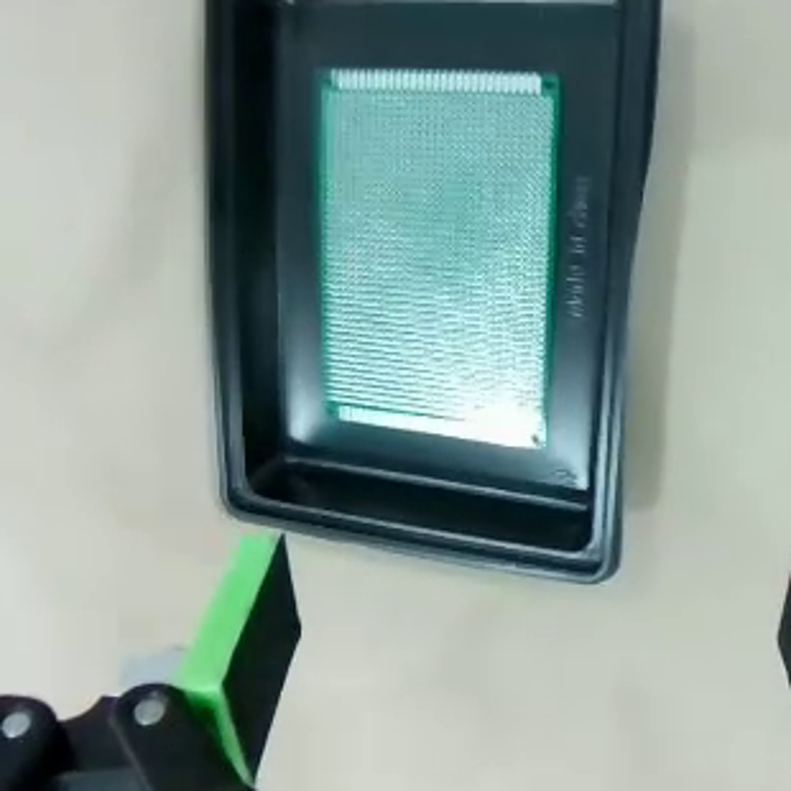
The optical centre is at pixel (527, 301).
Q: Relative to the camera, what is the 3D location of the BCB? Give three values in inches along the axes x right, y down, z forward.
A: (-1.1, -0.7, 11.5)
